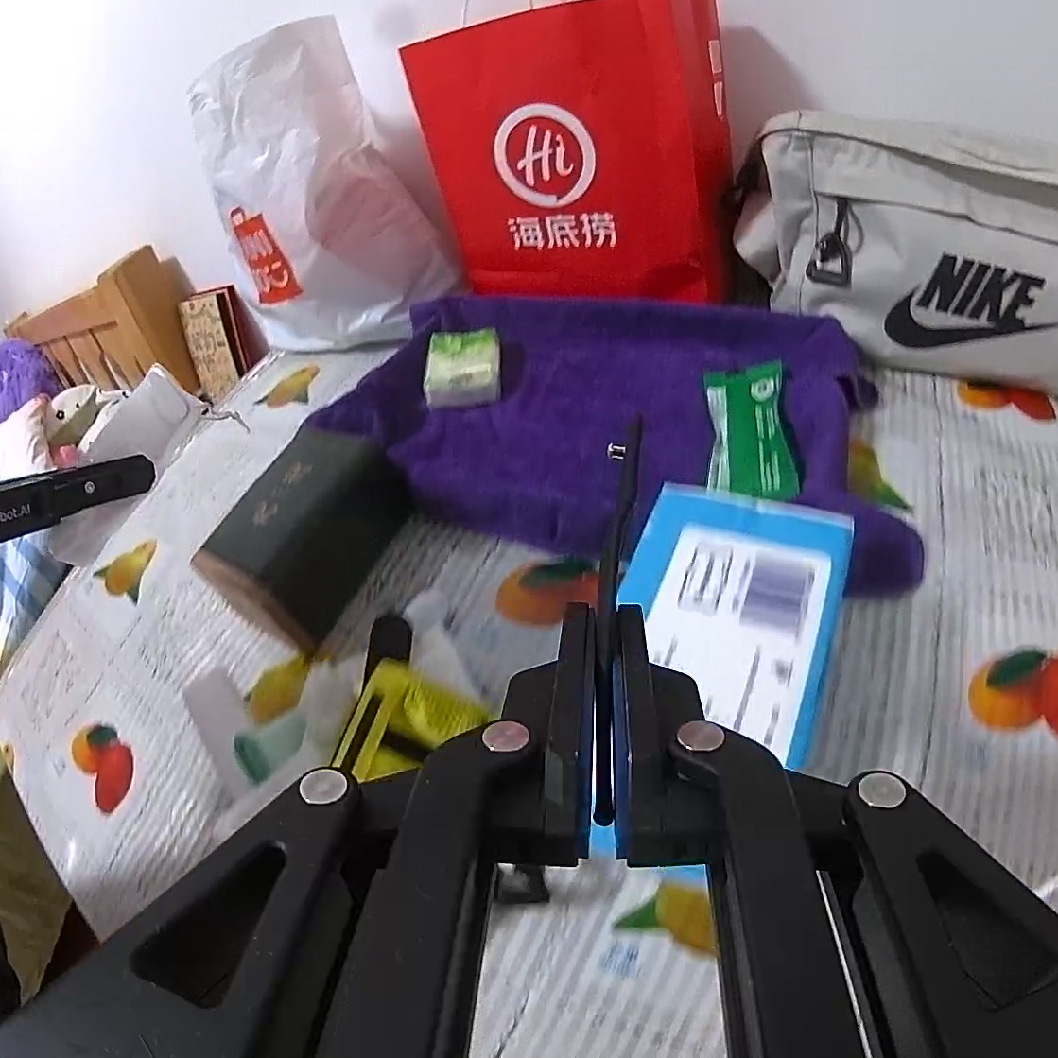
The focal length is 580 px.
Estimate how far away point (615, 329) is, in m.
0.46
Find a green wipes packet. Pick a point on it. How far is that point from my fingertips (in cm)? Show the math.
Where the fingertips would meet: pixel (607, 632), depth ≈ 12.9 cm
Green wipes packet: pixel (752, 435), depth ≈ 34.8 cm
Forward = object depth - fingertip depth = 34.8 - 12.9 = 21.9 cm
Right of the fingertips ≈ 9.0 cm
Down from the fingertips ≈ -5.9 cm
Straight-line distance = sqrt(forward^2 + right^2 + down^2) = sqrt(21.9^2 + 9.0^2 + (-5.9)^2) = 24.4 cm
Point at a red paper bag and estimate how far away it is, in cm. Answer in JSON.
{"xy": [581, 142], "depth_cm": 37.8}
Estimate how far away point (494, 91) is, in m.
0.37
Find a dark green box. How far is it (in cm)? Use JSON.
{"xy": [298, 529], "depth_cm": 28.3}
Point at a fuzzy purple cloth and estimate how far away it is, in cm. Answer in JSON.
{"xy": [610, 407], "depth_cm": 40.6}
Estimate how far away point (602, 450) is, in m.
0.37
